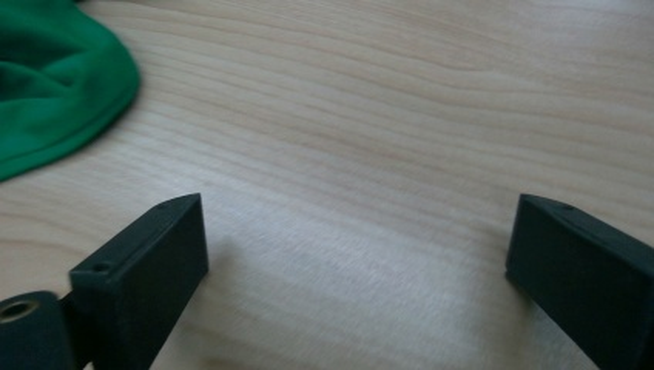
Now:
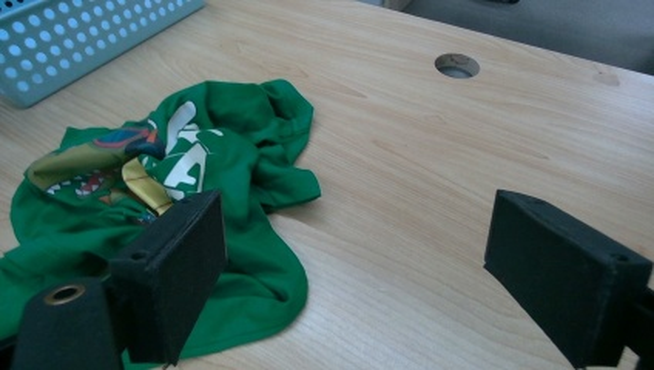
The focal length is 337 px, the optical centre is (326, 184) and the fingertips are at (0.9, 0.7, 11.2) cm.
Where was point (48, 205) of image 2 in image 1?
out of view
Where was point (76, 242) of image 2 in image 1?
out of view
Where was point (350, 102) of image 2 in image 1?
out of view
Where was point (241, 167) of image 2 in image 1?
out of view
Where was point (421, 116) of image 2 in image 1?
out of view
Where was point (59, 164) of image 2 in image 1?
out of view
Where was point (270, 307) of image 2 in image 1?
[60, 104]
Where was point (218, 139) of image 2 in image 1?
out of view
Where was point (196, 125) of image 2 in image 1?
out of view
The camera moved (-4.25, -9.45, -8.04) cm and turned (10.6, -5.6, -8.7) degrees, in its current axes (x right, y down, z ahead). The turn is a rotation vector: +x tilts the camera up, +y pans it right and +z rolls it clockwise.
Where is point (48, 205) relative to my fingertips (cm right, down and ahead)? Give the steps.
Same point in image 1: out of view, so can't triangulate
Depth ~ 25.4 cm
Right of the camera ~ -21.2 cm
Down from the camera ~ 1.6 cm
From the fingertips = (right, down, depth) - fingertips = (-21.2, 1.6, 25.4) - (0.9, 0.7, 11.2) = (-22.1, 0.9, 14.2) cm
Would closing now pinch that exact spot? no
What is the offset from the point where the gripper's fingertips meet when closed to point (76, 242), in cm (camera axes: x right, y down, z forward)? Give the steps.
Same point in image 1: out of view, so can't triangulate
Depth ~ 19.0 cm
Right of the camera ~ -14.3 cm
Down from the camera ~ 3.3 cm
From the fingertips = (right, down, depth) - fingertips = (-14.3, 3.3, 19.0) - (0.9, 0.7, 11.2) = (-15.2, 2.6, 7.8) cm
Would closing now pinch that exact spot? no
